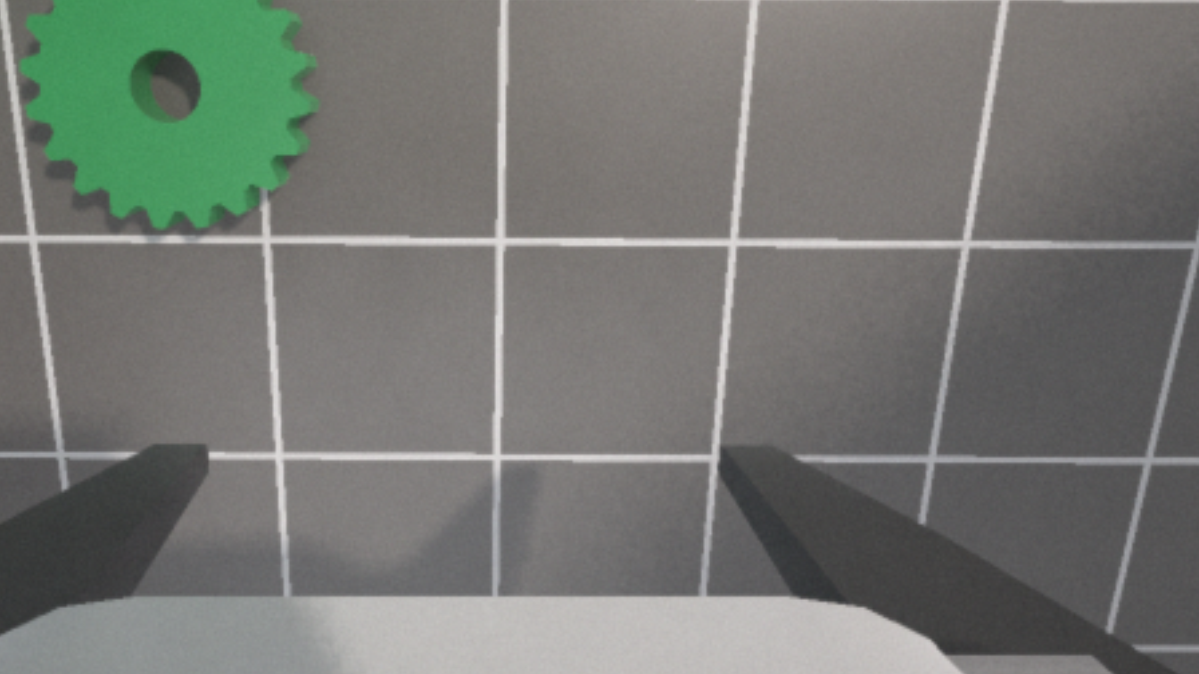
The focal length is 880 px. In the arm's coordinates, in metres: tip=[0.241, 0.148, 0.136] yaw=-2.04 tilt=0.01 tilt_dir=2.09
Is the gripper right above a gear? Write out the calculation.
Gear: pixel (119, 65)
Where the gripper would land: (466, 337)
Gap right in the image ≈ -0.065 m
Gap up in the image ≈ 0.056 m
Image right, in the arm's axes = (cos(yaw), sin(yaw)) = (cos(-2.04), sin(-2.04)) = (-0.452, -0.892)
Image up, in the arm's axes = (-sin(yaw), cos(yaw)) = (0.892, -0.452)
Move = gap right × image right + gap up × image up = -0.065 × (-0.452, -0.892) + 0.056 × (0.892, -0.452) = (0.079, 0.033) m
Goal = tip + move = (0.241, 0.148) + (0.079, 0.033) = (0.320, 0.181) m
Length of the move = √(0.079² + 0.033²) = 0.086 m
Lined up (within 0.02 m)? 0.086 ≥ 0.02, so no
